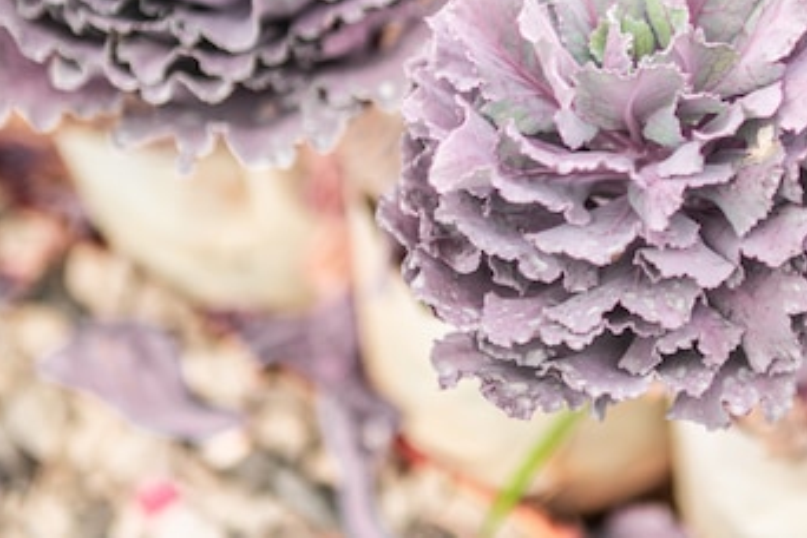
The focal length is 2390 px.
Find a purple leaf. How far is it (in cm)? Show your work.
Pixel: (135, 378)
Opposite edges: (67, 343), (232, 428)
Size in pixels = √((232 − 67)² + (428 − 343)²) = 186 px
Actual size ≈ 7.5 cm
Distance from the camera = focal length × actual size ÷ size in pixels = 2390 × 7.5 ÷ 186 = 96.4 cm
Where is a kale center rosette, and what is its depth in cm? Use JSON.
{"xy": [668, 156], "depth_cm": 67.8}
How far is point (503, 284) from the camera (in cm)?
68.7
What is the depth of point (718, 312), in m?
0.687
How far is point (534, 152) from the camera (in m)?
0.665
